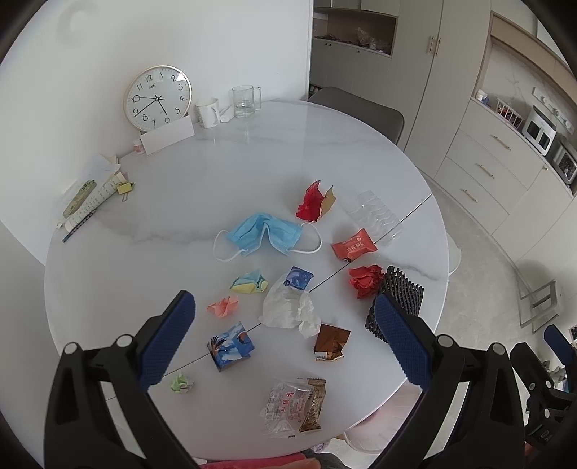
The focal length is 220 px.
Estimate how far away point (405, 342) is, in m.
0.075
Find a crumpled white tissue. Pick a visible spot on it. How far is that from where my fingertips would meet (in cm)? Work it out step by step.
Where the fingertips would meet: pixel (283, 293), depth ≈ 13.1 cm
Crumpled white tissue: pixel (289, 306), depth ≈ 35.0 cm
Ahead = object depth - fingertip depth = 35.0 - 13.1 = 21.9 cm
Right of the fingertips ≈ 0.9 cm
Down from the fingertips ≈ 8.2 cm
Total distance = √(ahead² + right² + down²) = √(21.9² + 0.9² + 8.2²) = 23.4 cm
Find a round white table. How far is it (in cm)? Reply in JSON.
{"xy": [251, 161], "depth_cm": 59.8}
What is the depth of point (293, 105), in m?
0.850
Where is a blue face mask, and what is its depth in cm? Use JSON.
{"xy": [265, 235], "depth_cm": 43.8}
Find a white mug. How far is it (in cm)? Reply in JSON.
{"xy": [207, 112], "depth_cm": 67.6}
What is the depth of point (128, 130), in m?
0.610
